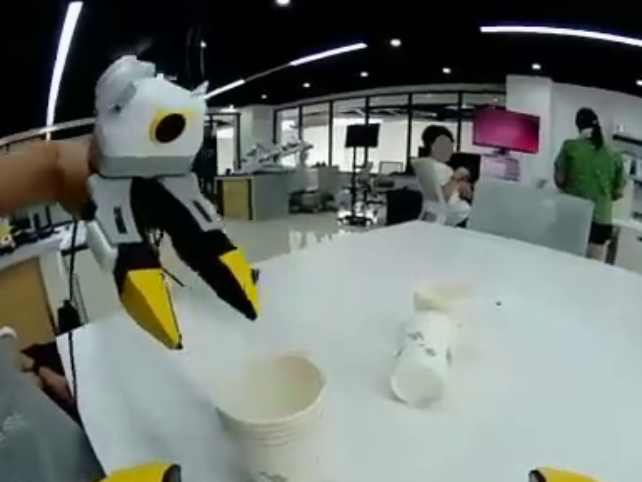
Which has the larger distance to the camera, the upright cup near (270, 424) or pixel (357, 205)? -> pixel (357, 205)
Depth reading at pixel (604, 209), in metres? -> 1.82
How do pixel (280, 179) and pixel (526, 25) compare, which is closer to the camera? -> pixel (526, 25)
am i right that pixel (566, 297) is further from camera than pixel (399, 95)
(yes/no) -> No
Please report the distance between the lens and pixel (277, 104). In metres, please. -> 6.28
